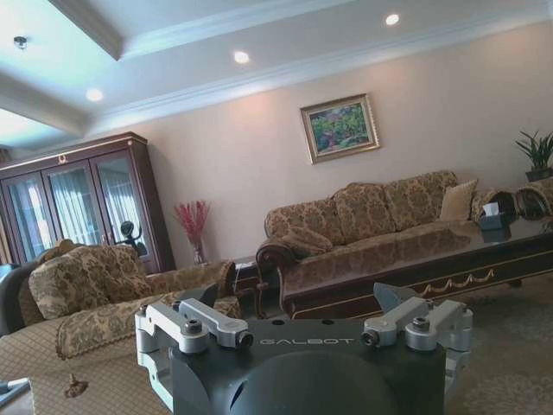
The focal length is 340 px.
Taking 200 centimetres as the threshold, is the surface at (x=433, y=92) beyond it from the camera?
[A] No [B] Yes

B

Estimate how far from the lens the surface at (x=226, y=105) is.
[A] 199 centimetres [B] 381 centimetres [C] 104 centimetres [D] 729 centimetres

B

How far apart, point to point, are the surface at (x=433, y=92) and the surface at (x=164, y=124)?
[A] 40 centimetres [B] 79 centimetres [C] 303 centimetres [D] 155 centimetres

C

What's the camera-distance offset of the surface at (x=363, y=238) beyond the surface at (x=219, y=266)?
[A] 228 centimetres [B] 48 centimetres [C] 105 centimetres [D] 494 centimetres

C

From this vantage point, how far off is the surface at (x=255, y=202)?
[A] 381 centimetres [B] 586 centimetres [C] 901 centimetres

A

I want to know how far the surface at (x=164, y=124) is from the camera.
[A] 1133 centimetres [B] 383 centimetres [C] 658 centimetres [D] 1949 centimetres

B

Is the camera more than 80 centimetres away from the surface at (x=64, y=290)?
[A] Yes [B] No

A

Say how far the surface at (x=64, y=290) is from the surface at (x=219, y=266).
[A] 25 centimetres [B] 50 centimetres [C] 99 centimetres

C

